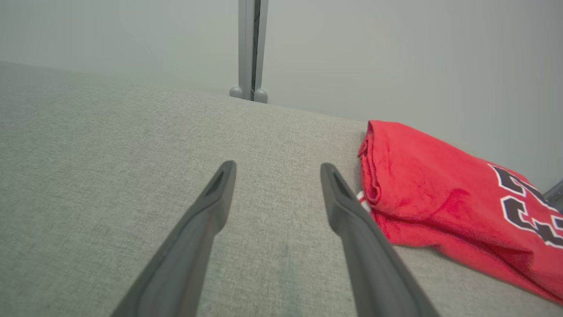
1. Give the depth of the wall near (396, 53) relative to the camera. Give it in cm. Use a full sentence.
The distance from the camera to the wall near (396, 53) is 48.0 cm.
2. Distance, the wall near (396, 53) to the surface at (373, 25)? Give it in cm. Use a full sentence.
The wall near (396, 53) and the surface at (373, 25) sit about 8.2 cm from each other.
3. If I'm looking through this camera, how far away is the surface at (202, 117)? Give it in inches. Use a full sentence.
Along the camera's viewing axis, the surface at (202, 117) is 10.3 in out.
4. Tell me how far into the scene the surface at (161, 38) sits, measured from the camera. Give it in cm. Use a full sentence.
The surface at (161, 38) is at a depth of 53.5 cm.
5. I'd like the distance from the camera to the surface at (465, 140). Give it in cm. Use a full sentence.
From where the picture was taken, the surface at (465, 140) is about 57.9 cm away.
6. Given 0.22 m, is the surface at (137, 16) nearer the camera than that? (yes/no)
No
